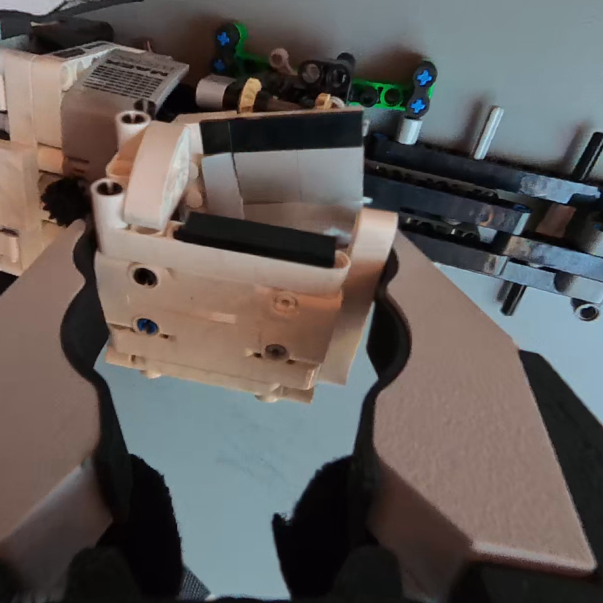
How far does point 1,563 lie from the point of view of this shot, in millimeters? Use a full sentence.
Point 1,563 sits 59 mm from the camera.

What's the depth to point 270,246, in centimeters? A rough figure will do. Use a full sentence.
From the viewpoint of this photo, point 270,246 is 11 cm away.

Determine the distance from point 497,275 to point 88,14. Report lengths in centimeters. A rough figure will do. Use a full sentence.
The real-world distance between point 497,275 and point 88,14 is approximately 17 cm.

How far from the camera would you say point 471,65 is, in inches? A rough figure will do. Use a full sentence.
From the lens, point 471,65 is about 7 in away.

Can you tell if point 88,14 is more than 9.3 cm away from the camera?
yes

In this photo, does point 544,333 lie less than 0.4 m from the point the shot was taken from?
yes

